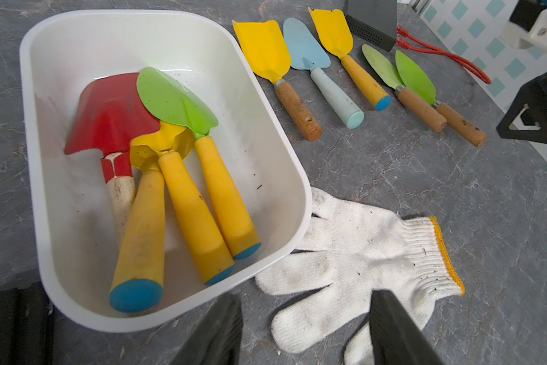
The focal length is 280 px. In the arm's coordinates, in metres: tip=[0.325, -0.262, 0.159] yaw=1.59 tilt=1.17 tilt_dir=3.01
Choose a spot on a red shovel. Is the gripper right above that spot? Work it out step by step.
Red shovel: at (113, 118)
Going straight down, the gripper lands at: (235, 352)
Gap right in the image ≈ -0.126 m
Gap up in the image ≈ 0.143 m
Image right, in the arm's axes = (cos(yaw), sin(yaw)) = (cos(1.59), sin(1.59)) = (-0.019, 1.000)
Image up, in the arm's axes = (-sin(yaw), cos(yaw)) = (-1.000, -0.019)
Move = gap right · image right + gap up · image up = -0.126 · (-0.019, 1.000) + 0.143 · (-1.000, -0.019) = (-0.141, -0.129) m
Goal = tip + move = (0.325, -0.262) + (-0.141, -0.129) = (0.184, -0.391) m
Distance to move = √((-0.141)² + (-0.129)²) = 0.191 m
Lined up (within 0.02 m)? 0.191 ≥ 0.02, so no
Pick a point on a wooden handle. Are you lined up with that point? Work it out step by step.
Wooden handle: at (299, 111)
Going straight down, the gripper lands at: (235, 352)
Gap right in the image ≈ 0.037 m
Gap up in the image ≈ 0.211 m
Image right, in the arm's axes = (cos(yaw), sin(yaw)) = (cos(1.59), sin(1.59)) = (-0.019, 1.000)
Image up, in the arm's axes = (-sin(yaw), cos(yaw)) = (-1.000, -0.019)
Move = gap right · image right + gap up · image up = 0.037 · (-0.019, 1.000) + 0.211 · (-1.000, -0.019) = (-0.212, 0.033) m
Goal = tip + move = (0.325, -0.262) + (-0.212, 0.033) = (0.113, -0.229) m
Distance to move = √((-0.212)² + 0.033²) = 0.215 m
Lined up (within 0.02 m)? 0.215 ≥ 0.02, so no
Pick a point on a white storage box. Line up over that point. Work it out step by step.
White storage box: at (82, 46)
Going straight down, the gripper lands at: (235, 352)
Gap right in the image ≈ -0.169 m
Gap up in the image ≈ 0.199 m
Image right, in the arm's axes = (cos(yaw), sin(yaw)) = (cos(1.59), sin(1.59)) = (-0.019, 1.000)
Image up, in the arm's axes = (-sin(yaw), cos(yaw)) = (-1.000, -0.019)
Move = gap right · image right + gap up · image up = -0.169 · (-0.019, 1.000) + 0.199 · (-1.000, -0.019) = (-0.196, -0.173) m
Goal = tip + move = (0.325, -0.262) + (-0.196, -0.173) = (0.129, -0.435) m
Distance to move = √((-0.196)² + (-0.173)²) = 0.261 m
Lined up before the move (within 0.02 m)? 0.261 ≥ 0.02, so no
